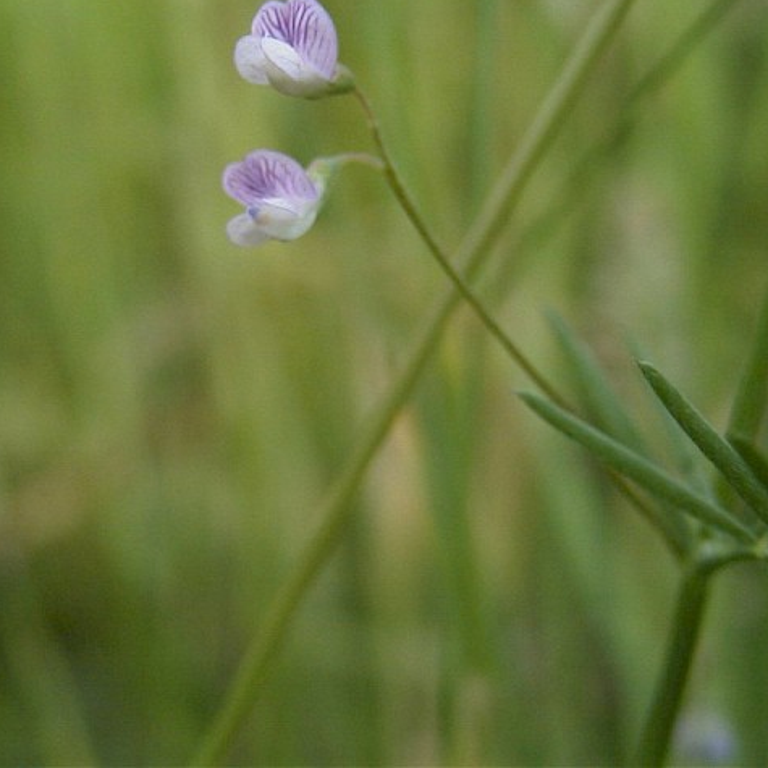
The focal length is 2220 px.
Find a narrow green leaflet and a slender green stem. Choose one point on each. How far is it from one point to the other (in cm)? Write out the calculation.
Narrow green leaflet: at (636, 468), depth ~ 11.1 cm
Slender green stem: at (445, 261), depth ~ 11.3 cm
Offset in the image plane ~ 1.4 cm
Depth offset = 11.3 - 11.1 = 0.2 cm
Distance = sqrt(offset in the image plane**2 + depth offset**2) = sqrt(1.4**2 + 0.2**2) = 1.4 cm
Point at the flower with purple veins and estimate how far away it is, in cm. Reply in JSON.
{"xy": [293, 49], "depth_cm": 11.4}
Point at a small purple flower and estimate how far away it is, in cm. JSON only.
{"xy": [270, 198], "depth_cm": 11.5}
